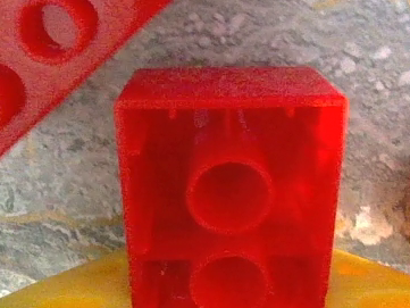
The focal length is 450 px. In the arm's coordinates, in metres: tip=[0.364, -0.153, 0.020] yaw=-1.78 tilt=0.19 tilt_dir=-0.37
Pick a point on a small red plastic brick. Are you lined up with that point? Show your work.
Small red plastic brick: at (230, 176)
Going straight down, the gripper lands at: (225, 275)
Error right in the image ≈ 0.001 m
Error up in the image ≈ 0.031 m
Image right, in the arm's axes = (cos(yaw), sin(yaw)) = (cos(-1.78), sin(-1.78)) = (-0.208, -0.978)
Image up, in the arm's axes = (-sin(yaw), cos(yaw)) = (0.978, -0.208)
Move = error right * image right + error up * image up = 0.001 * (-0.208, -0.978) + 0.031 * (0.978, -0.208) = (0.030, -0.007) m
Target = tip + move = (0.364, -0.153) + (0.030, -0.007) = (0.394, -0.160) m
Length of the move = sqrt(0.030^2 + (-0.007)^2) = 0.031 m
Lined up (within 0.02 m)? 0.031 >= 0.02, so no
